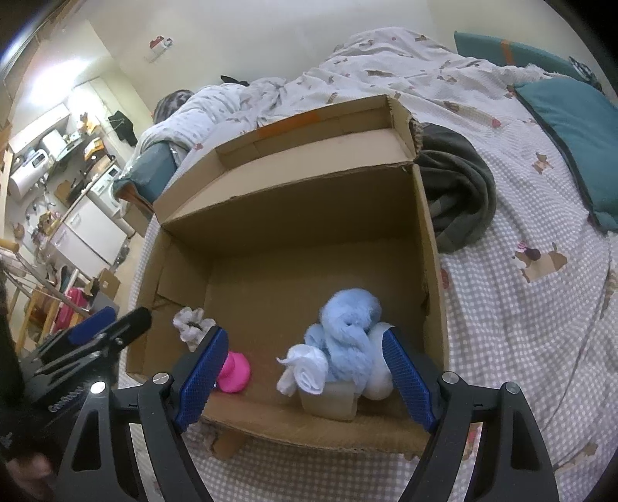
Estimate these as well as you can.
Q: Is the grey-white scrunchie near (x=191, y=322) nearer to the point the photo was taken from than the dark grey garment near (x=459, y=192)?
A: No
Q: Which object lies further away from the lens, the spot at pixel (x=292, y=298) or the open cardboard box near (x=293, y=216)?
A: The spot at pixel (x=292, y=298)
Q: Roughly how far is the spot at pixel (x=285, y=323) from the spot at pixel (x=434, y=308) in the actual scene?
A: Approximately 16.0 centimeters
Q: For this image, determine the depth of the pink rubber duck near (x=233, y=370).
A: Approximately 22.3 centimeters
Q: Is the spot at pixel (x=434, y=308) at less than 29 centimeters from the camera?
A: Yes
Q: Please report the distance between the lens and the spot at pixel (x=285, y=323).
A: Approximately 24.9 centimeters
